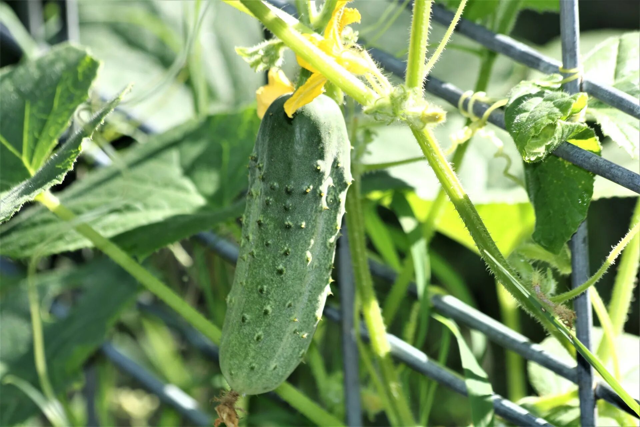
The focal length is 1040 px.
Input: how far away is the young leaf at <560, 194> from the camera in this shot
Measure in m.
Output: 0.381
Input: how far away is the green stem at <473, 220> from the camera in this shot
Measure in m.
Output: 0.364
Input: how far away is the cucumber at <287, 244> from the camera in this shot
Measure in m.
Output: 0.368
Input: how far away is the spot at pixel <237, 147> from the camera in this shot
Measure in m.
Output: 0.530
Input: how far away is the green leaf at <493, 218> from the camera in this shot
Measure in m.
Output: 0.522
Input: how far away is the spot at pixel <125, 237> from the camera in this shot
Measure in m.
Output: 0.476
